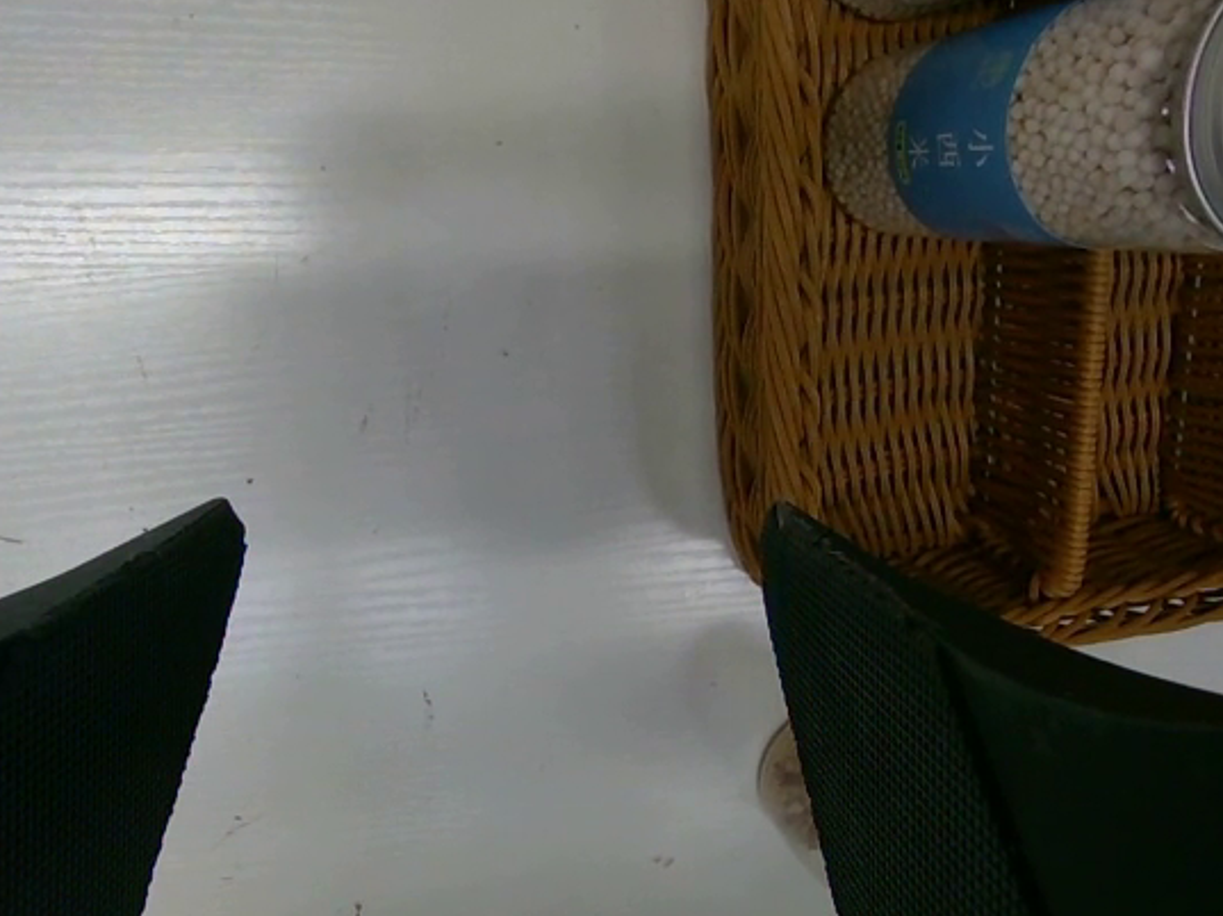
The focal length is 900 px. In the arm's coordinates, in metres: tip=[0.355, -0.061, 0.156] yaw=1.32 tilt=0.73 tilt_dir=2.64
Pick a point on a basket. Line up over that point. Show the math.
Basket: pixel (1023, 422)
Spot straight below the gripper: (417, 388)
Offset right in the picture ~ 0.203 m
Offset up in the picture ~ -0.013 m
Picture right, in the arm's axes = (cos(yaw), sin(yaw)) = (cos(1.32), sin(1.32)) = (0.248, 0.969)
Picture up, in the arm's axes = (-sin(yaw), cos(yaw)) = (-0.969, 0.248)
Move = offset right * picture right + offset up * picture up = 0.203 * (0.248, 0.969) + (-0.013) * (-0.969, 0.248) = (0.063, 0.193) m
Target = tip + move = (0.355, -0.061) + (0.063, 0.193) = (0.418, 0.132) m
Length of the move = sqrt(0.063**2 + 0.193**2) = 0.203 m
Lined up before moving (within 0.02 m)? 0.203 >= 0.02, so no
